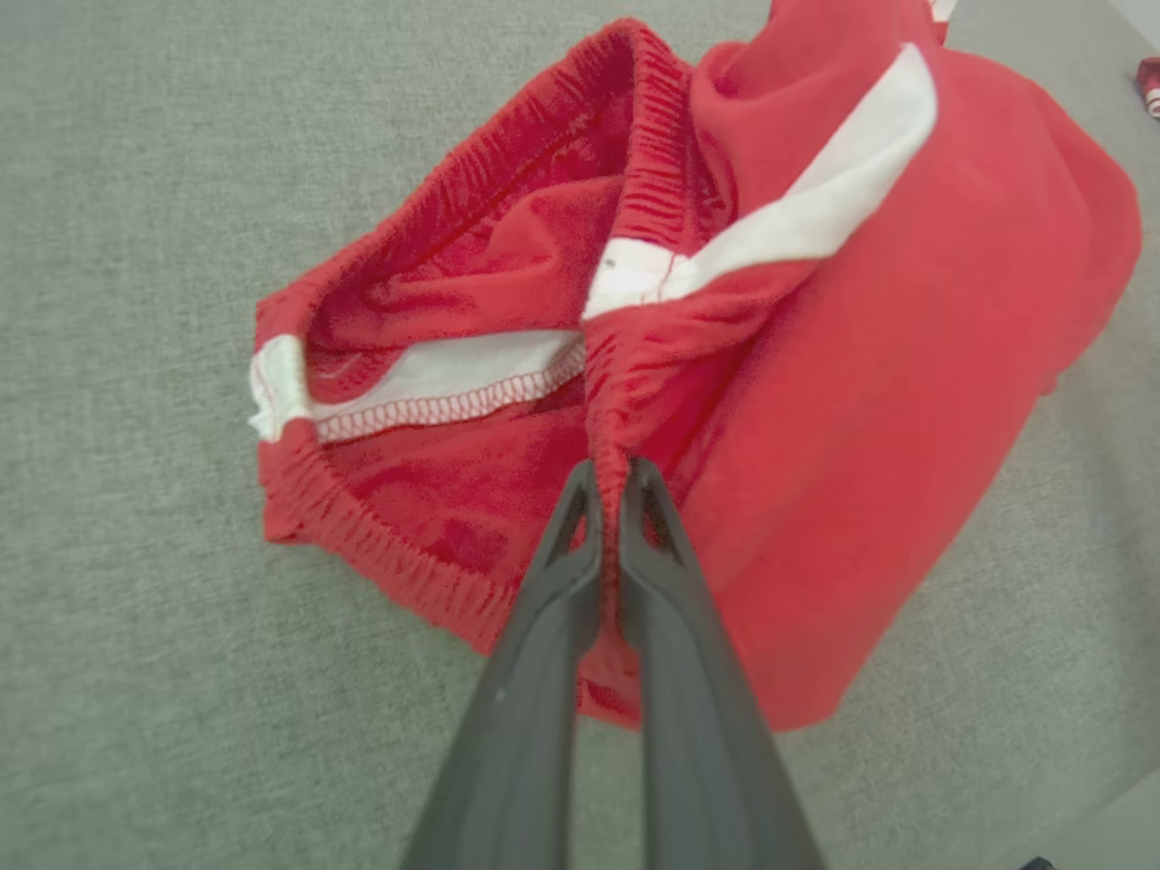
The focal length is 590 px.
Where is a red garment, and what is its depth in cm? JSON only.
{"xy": [757, 264], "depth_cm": 11.3}
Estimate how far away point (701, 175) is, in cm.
13.2
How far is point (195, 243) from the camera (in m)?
0.150
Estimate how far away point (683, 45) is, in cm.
23.2
